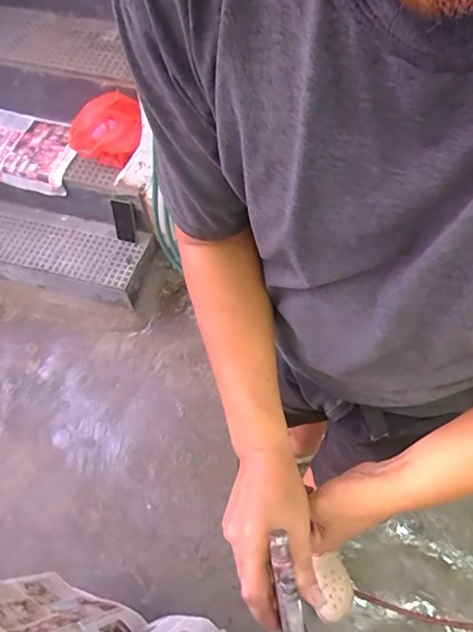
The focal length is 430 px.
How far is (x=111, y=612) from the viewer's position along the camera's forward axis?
893mm

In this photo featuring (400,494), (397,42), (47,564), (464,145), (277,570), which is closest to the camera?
(397,42)

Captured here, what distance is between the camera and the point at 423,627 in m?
1.149

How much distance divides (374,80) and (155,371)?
54.60 inches

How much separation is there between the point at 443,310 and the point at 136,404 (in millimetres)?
1286

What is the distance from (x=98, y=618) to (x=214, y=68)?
0.986 meters

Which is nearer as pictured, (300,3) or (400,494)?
(300,3)

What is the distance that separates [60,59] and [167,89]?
4.574 ft

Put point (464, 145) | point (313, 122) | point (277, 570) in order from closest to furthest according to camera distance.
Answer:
point (464, 145) → point (313, 122) → point (277, 570)

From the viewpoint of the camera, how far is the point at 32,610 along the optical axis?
2.723 ft

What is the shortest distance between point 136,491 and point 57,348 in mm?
617

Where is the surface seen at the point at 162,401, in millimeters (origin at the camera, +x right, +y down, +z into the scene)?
(-256, 293, 1473)

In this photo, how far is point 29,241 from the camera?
1.580 metres

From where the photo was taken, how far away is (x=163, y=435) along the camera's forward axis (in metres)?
1.394

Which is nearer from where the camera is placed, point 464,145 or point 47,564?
point 464,145

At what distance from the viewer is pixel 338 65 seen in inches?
8.58

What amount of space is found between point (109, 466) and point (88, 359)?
405 mm

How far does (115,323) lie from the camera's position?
162.1 cm

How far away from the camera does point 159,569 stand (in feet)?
3.948

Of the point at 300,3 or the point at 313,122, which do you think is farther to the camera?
the point at 313,122

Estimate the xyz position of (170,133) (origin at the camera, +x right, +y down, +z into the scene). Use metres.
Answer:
(-0.050, -0.138, 0.325)

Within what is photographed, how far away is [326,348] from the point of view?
0.407 metres

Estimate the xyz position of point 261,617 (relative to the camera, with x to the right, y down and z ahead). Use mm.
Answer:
(20, 244, 348)
